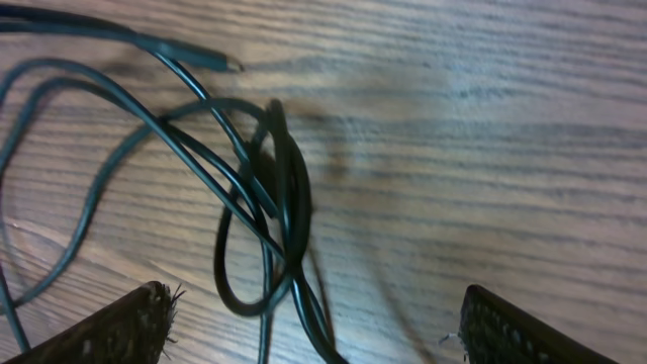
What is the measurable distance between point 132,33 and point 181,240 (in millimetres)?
107

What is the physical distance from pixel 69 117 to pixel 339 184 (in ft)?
0.497

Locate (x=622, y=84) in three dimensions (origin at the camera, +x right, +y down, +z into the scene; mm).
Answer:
(116, -37, 125)

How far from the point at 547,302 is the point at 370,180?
3.73 inches

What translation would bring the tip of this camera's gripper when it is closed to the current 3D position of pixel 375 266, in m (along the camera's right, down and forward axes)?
(0.026, 0.006, 0.061)

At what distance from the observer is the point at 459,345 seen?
154 millimetres

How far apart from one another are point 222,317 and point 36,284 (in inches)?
4.90

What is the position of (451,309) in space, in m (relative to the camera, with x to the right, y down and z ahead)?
(0.061, 0.060, 0.152)

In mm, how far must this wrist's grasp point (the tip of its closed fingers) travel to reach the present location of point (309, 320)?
73

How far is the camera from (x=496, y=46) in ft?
0.430

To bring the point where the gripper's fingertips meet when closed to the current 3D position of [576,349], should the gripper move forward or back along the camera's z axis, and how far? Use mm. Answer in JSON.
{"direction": "back", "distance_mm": 35}

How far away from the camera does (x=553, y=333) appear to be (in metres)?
0.066

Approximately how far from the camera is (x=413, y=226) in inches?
5.88

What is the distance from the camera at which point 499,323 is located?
0.077 metres

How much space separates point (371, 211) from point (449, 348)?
0.249 ft

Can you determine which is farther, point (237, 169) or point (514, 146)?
point (237, 169)

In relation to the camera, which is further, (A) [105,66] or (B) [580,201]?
(A) [105,66]

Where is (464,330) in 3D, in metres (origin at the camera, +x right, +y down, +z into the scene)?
(0.042, 0.044, 0.096)

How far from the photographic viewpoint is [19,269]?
20.1 centimetres

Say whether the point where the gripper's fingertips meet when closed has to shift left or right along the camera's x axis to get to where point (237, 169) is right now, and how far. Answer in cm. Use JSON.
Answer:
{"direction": "left", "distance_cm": 4.1}

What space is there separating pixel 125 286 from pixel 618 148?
249mm

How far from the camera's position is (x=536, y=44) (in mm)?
128

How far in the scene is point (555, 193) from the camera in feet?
0.445

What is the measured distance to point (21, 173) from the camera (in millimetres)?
189

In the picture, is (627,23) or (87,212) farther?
(87,212)
